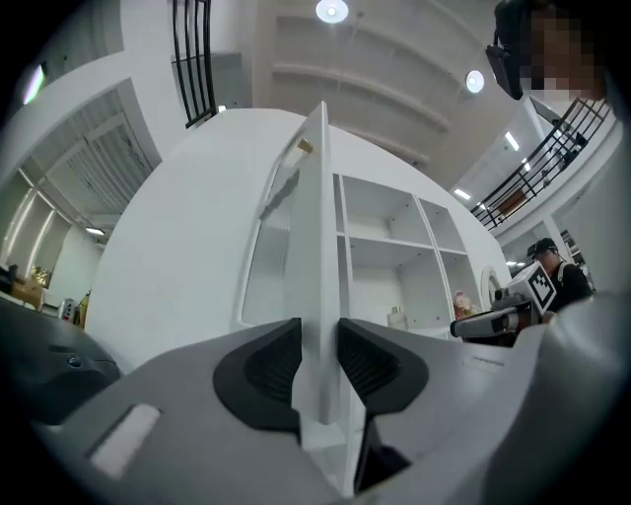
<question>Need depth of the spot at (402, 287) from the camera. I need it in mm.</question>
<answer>673mm</answer>
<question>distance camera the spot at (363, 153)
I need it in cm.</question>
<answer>121.7cm</answer>
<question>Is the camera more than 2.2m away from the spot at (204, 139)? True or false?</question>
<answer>false</answer>
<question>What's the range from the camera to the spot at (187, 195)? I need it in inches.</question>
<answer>25.4in</answer>
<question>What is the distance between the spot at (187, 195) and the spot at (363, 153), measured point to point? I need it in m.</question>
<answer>1.421m</answer>
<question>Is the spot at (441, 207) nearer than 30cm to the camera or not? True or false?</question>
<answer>false</answer>
